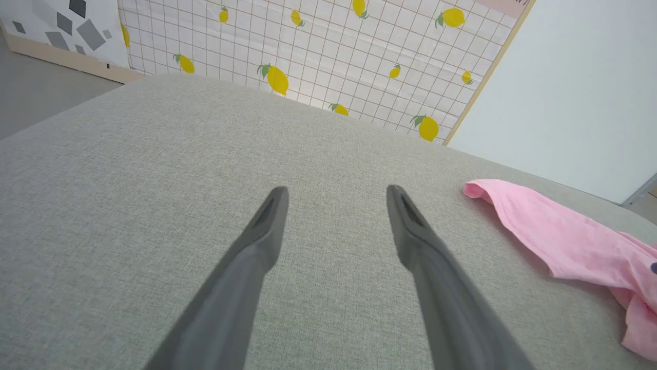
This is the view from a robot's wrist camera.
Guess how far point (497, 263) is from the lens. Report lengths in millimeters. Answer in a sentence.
The distance from the camera to point (497, 263) is 235 millimeters.

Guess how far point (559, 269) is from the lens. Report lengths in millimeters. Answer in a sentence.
The distance from the camera to point (559, 269) is 235 millimeters.

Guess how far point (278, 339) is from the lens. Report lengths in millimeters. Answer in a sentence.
The distance from the camera to point (278, 339) is 149 millimeters.

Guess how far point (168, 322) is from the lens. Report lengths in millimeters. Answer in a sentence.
The distance from the camera to point (168, 322) is 141 millimeters.

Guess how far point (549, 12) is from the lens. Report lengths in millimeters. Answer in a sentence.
The distance from the camera to point (549, 12) is 792 millimeters.

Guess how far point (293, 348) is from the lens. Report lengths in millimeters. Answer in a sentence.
The distance from the camera to point (293, 348) is 148 millimeters.

